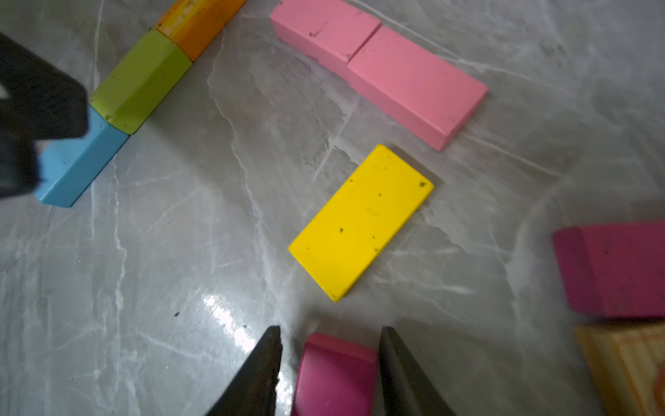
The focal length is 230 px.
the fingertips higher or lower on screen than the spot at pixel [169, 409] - Higher.
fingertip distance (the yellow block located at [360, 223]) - 46 mm.
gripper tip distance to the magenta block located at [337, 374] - 12 mm.
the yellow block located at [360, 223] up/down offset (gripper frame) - 39 mm up.
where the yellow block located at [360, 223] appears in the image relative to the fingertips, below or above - Above.
